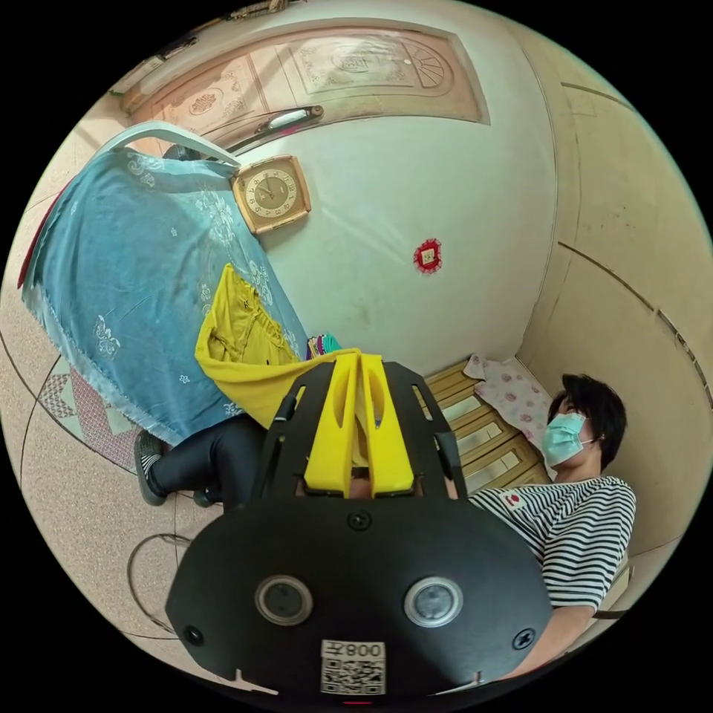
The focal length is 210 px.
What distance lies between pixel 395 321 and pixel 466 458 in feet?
5.03

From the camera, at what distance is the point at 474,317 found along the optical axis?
2113mm

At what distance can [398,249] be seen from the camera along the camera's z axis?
55.84 inches

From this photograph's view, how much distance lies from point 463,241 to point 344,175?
109.0 cm

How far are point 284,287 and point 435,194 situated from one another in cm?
130.2

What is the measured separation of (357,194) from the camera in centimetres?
108.3

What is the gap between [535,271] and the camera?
187.8cm

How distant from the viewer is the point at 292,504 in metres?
0.05

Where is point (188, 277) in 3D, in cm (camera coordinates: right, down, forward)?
(-42.7, -20.8, 38.4)

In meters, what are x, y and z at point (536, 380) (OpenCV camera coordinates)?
(2.868, 0.312, 2.657)

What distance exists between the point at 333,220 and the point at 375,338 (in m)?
1.09

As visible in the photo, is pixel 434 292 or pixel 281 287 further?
pixel 434 292

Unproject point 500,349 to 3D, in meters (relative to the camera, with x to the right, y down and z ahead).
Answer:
(2.128, -0.183, 2.750)

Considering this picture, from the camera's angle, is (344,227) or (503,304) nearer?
(344,227)

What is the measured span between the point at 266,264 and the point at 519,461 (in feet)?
9.15

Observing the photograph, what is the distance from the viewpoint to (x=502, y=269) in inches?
68.95

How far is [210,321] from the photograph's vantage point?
0.42m

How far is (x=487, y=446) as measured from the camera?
6.000 ft

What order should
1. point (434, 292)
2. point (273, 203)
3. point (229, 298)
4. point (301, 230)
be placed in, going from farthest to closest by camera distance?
point (434, 292) > point (301, 230) > point (273, 203) > point (229, 298)

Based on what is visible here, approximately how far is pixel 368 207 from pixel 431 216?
505 millimetres

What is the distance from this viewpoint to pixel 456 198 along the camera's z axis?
120.6 cm

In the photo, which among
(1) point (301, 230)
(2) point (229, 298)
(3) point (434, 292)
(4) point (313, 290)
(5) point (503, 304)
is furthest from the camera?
(5) point (503, 304)

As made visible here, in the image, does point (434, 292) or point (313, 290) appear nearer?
point (313, 290)
